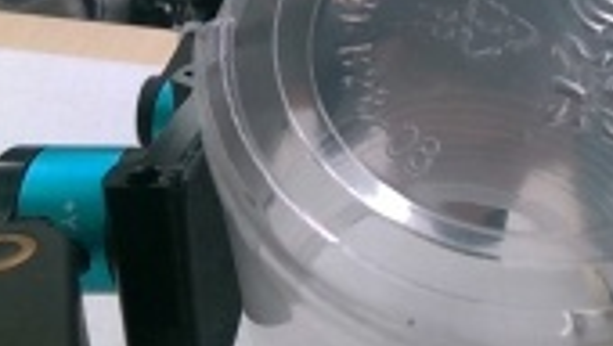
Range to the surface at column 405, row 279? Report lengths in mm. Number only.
72

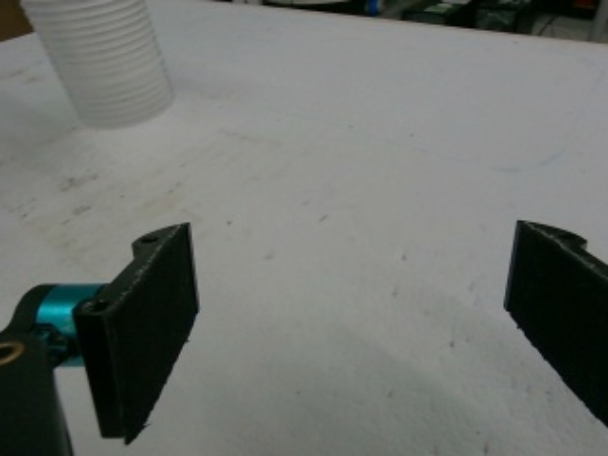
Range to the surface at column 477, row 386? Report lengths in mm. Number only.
126

